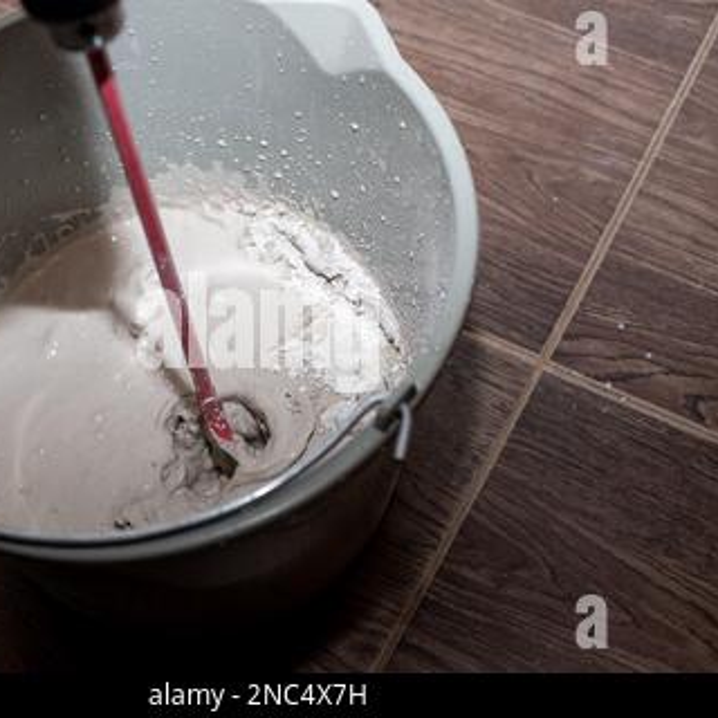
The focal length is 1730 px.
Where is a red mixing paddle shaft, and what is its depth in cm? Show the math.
Pixel: (158, 245)
Edges: (95, 48), (225, 443)
Apparent span = sqrt((225 - 95)**2 + (443 - 48)**2) = 416 px
Actual span ~ 22.6 cm
Distance from the camera = focal length * actual span / apparent span = 1730 * 22.6 / 416 = 94.0 cm
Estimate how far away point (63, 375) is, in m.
1.067
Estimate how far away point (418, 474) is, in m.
1.063
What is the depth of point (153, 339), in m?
1.073
